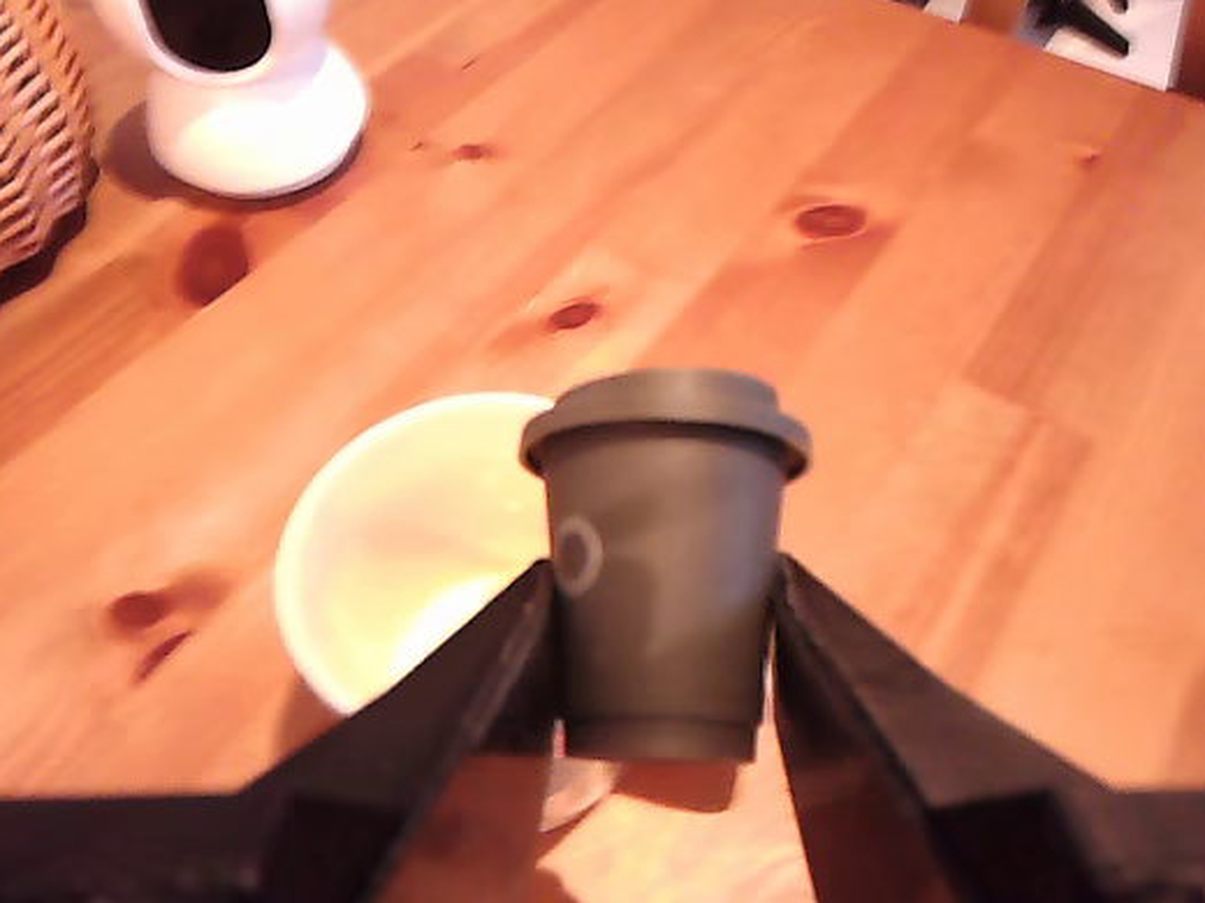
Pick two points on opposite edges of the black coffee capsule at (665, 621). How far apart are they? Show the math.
Actual size ≈ 4.1 cm
Edge pixels: (665, 369), (665, 760)
Size in the image = 760 - 369 = 391 px
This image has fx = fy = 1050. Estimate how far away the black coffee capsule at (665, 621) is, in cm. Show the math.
Depth = focal length * actual size / size in the image = 1050 * 4.1 / 391 = 11.0 cm
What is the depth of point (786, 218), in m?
0.405
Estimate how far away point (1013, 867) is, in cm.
6.1
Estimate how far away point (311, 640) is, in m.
0.212
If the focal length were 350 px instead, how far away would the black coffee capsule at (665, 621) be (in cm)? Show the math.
Depth = focal length * actual size / size in the image = 350 * 4.1 / 391 = 3.7 cm
